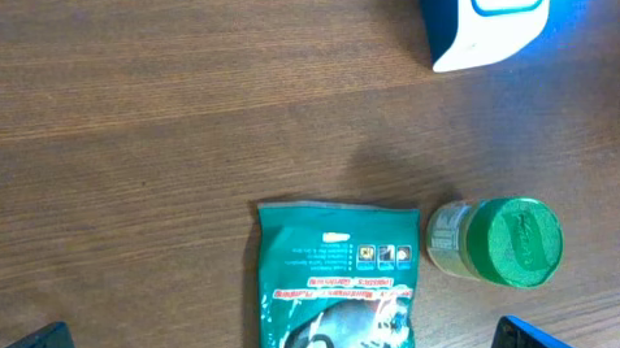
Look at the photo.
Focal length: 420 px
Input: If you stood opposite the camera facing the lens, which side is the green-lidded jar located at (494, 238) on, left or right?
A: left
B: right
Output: A
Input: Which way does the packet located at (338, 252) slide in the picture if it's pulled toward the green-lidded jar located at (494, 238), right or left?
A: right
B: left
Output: A
